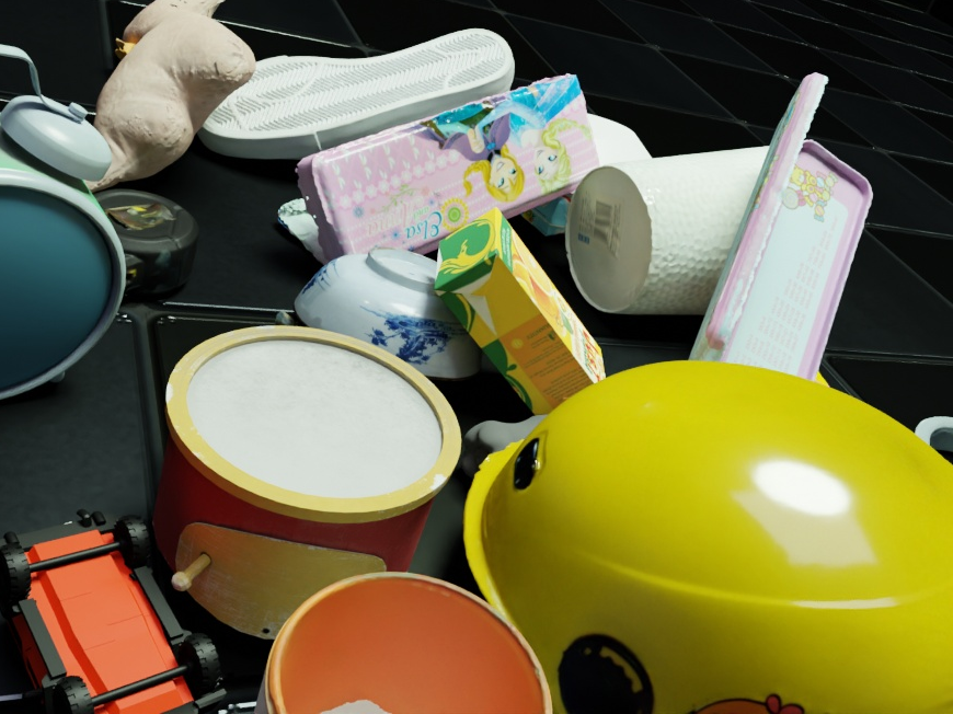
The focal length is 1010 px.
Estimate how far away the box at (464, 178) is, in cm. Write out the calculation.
Edges: (313, 223), (592, 134)
Physical span: about 20.6 cm
Span in pixels = sqrt((592 - 313)^2 + (223 - 134)^2) = 293 px
Distance from the camera = focal length * physical span / span in pixels = 1010 * 20.6 / 293 = 71.0 cm
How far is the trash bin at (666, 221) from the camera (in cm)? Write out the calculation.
Edges: (565, 231), (739, 230)
Physical span: about 12.9 cm
Span in pixels = sqrt((739 - 565)^2 + (231 - 230)^2) = 174 px
Distance from the camera = focal length * physical span / span in pixels = 1010 * 12.9 / 174 = 74.9 cm
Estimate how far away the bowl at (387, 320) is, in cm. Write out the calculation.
Edges: (299, 292), (480, 368)
Physical span: about 11.4 cm
Span in pixels = sqrt((480 - 299)^2 + (368 - 292)^2) = 196 px
Distance from the camera = focal length * physical span / span in pixels = 1010 * 11.4 / 196 = 58.7 cm
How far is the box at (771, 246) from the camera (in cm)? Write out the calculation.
Edges: (825, 75), (717, 361)
Physical span: about 19.9 cm
Span in pixels = sqrt((825 - 717)^2 + (361 - 75)^2) = 306 px
Distance from the camera = focal length * physical span / span in pixels = 1010 * 19.9 / 306 = 65.7 cm
